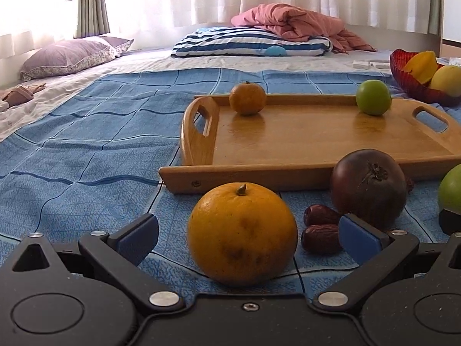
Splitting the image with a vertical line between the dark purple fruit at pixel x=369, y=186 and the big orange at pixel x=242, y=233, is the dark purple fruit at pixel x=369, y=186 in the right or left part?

right

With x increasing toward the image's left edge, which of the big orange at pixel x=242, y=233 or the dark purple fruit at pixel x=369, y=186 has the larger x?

the big orange

